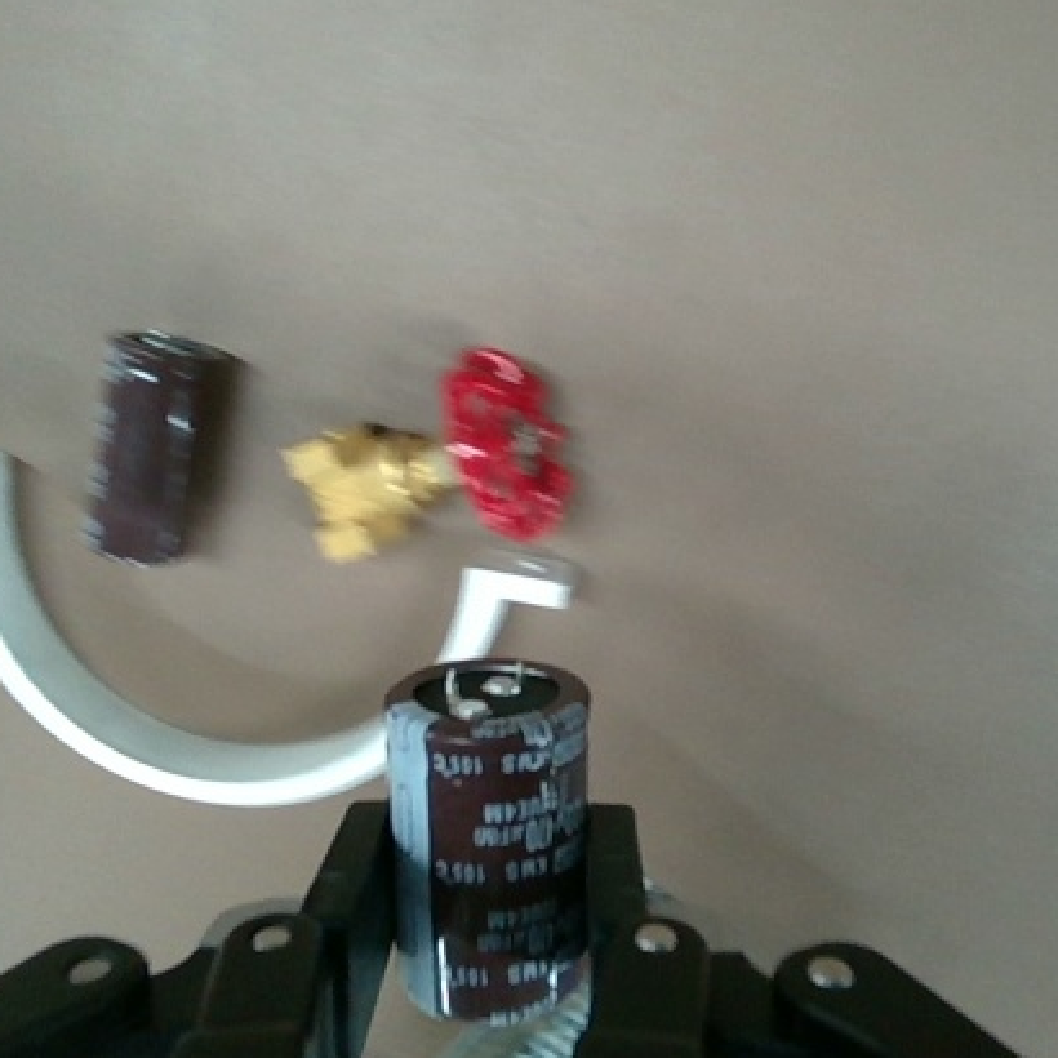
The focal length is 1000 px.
[request] Tell me if the dark cylindrical capacitor @ (x=166, y=383) is wider than 14 millimeters.
A: No
B: Yes
[reply] B
[request] Along whichever side is longest, how long is the dark cylindrical capacitor @ (x=166, y=383)?
A: 93 millimeters
B: 64 millimeters
C: 44 millimeters
D: 30 millimeters
[reply] B
